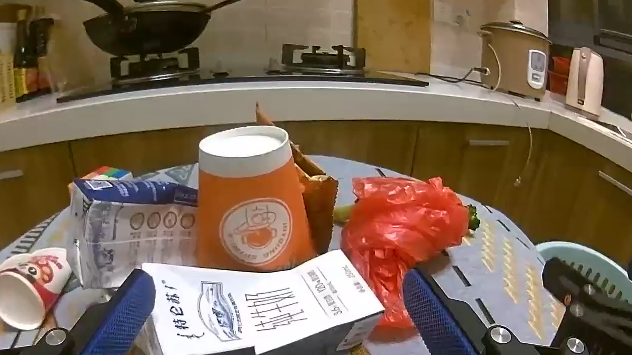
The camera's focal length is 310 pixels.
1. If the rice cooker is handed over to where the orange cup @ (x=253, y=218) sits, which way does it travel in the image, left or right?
left
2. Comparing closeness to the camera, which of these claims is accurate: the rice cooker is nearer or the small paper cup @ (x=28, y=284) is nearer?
the small paper cup is nearer
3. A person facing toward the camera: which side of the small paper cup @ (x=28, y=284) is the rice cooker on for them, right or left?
left
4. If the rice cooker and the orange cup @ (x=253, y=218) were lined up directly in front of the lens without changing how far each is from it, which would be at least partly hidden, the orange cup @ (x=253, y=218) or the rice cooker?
the rice cooker
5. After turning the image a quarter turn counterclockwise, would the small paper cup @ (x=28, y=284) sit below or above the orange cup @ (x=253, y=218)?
below
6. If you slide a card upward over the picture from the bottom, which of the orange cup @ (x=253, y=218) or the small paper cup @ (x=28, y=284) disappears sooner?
the small paper cup
